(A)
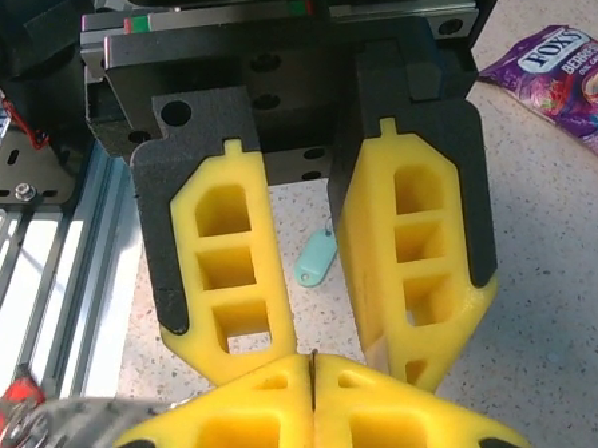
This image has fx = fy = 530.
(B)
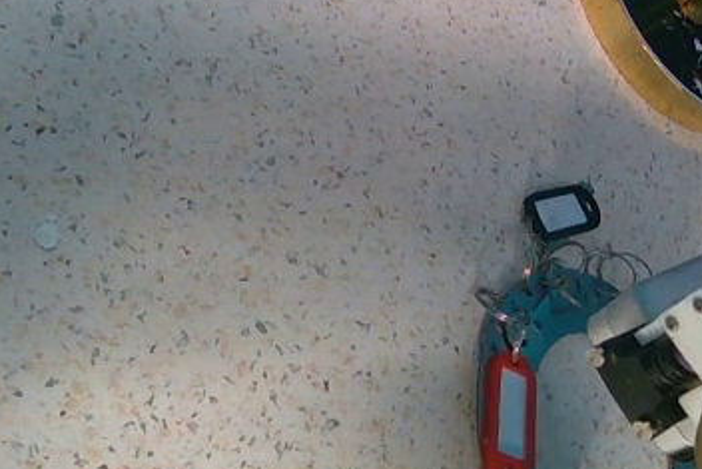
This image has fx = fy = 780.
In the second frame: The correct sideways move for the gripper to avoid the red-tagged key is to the left.
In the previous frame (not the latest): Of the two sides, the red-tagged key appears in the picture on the left.
